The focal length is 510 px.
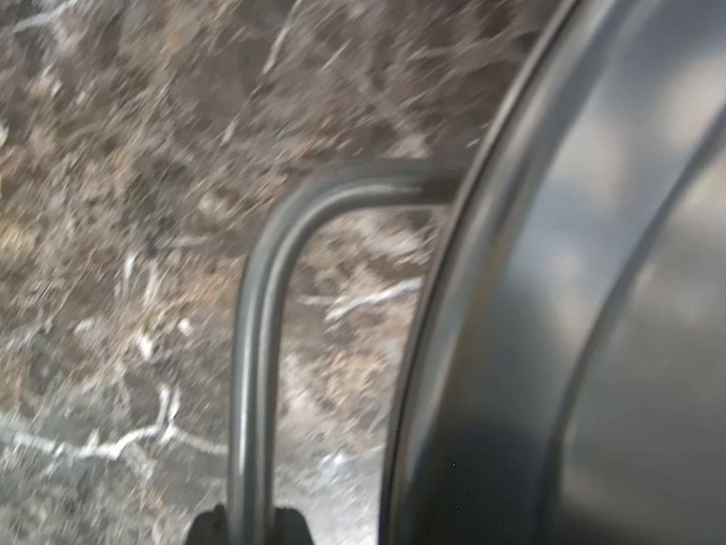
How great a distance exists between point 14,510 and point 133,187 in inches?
9.36

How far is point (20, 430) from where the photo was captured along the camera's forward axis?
31.3 cm

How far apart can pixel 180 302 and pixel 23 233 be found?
125mm

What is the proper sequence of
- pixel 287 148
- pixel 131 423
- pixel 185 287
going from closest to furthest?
pixel 287 148 < pixel 185 287 < pixel 131 423

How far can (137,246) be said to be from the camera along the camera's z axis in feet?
0.90

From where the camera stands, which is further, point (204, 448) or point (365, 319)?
point (204, 448)

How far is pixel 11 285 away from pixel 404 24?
0.28 meters

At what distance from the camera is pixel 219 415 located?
10.89 inches

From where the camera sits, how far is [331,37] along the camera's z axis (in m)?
0.24

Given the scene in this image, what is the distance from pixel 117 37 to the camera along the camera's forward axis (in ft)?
0.85

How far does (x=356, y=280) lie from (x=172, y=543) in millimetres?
187

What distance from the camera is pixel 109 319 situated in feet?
0.94

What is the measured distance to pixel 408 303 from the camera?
0.809ft

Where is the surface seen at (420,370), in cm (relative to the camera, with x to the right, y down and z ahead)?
(0.6, 1.2, 7.1)

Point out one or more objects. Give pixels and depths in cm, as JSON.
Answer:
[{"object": "pot handle", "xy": [258, 321], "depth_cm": 6.8}]

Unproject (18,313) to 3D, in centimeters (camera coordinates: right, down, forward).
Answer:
(-22.8, 2.7, 30.1)

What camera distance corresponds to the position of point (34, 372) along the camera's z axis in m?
0.30

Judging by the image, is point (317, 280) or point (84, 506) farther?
point (84, 506)
